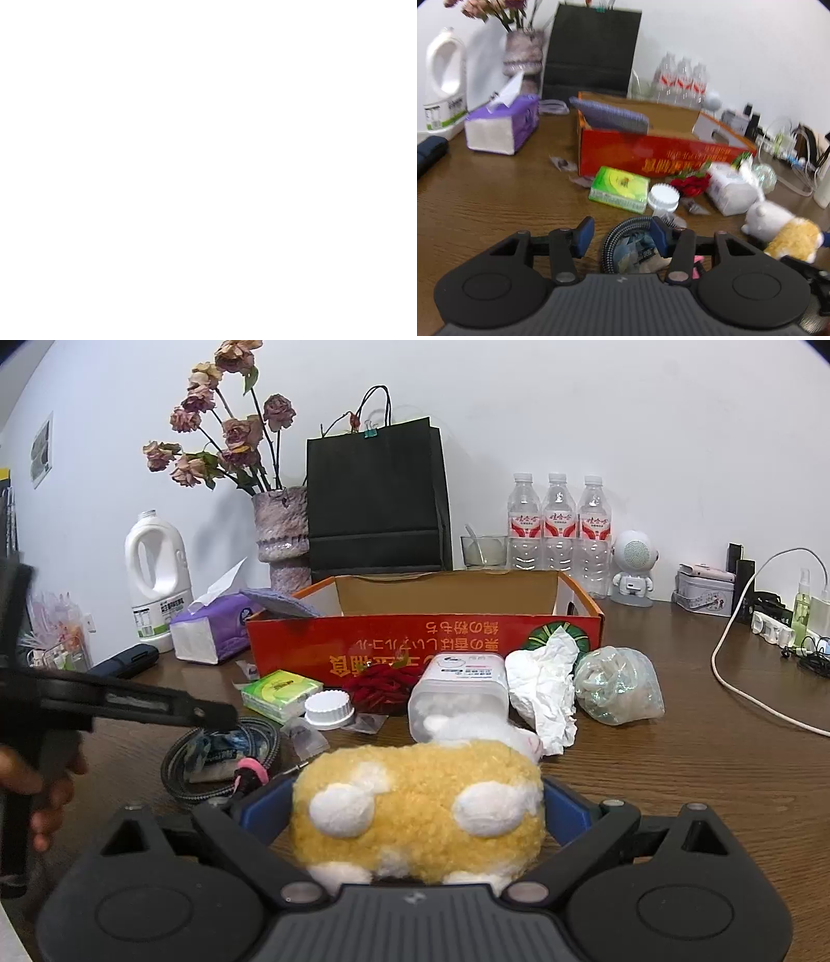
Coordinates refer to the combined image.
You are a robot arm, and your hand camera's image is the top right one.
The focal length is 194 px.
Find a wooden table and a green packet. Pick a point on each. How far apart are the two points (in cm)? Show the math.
Wooden table: at (481, 196), depth: about 19.0 cm
Green packet: at (621, 189), depth: about 21.9 cm
Offset across the image: about 17.2 cm
Depth offset = 21.9 - 19.0 = 2.9 cm
Distance = sqrt(offset across the image^2 + depth offset^2) = sqrt(17.2^2 + 2.9^2) = 17.4 cm
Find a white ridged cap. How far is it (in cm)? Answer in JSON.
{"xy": [663, 196], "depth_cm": 22.9}
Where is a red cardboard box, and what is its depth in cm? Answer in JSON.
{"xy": [649, 153], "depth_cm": 25.1}
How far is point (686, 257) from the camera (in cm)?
7.3
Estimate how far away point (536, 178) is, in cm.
24.0
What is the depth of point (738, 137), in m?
0.36
